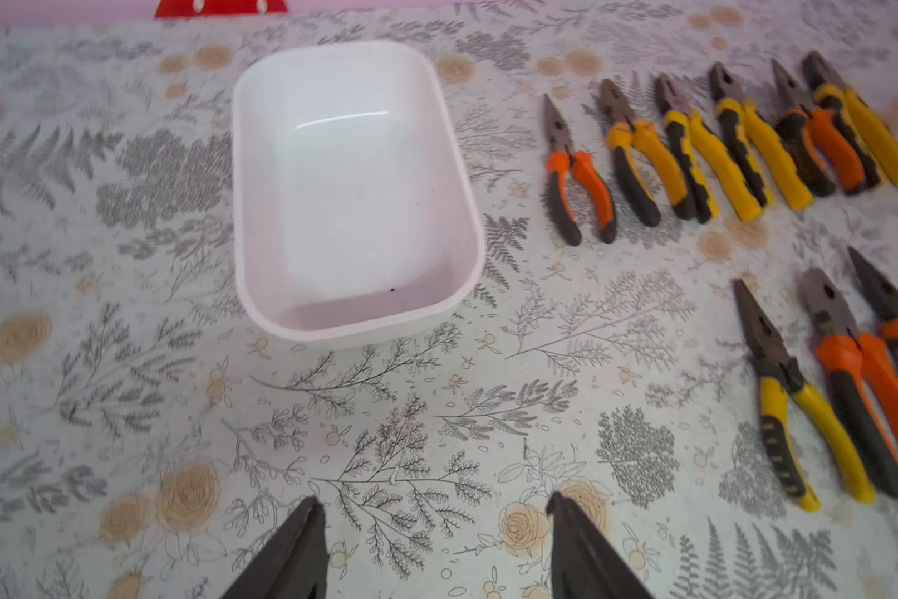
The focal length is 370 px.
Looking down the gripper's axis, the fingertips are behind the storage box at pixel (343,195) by 27 centimetres.
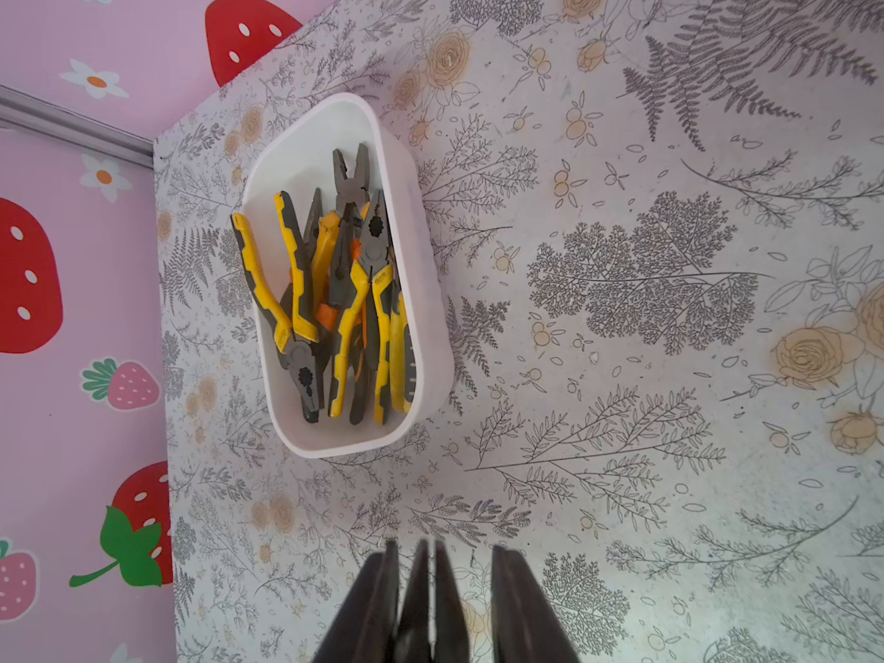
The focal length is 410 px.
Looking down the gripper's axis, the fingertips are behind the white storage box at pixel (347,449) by 18 centimetres.
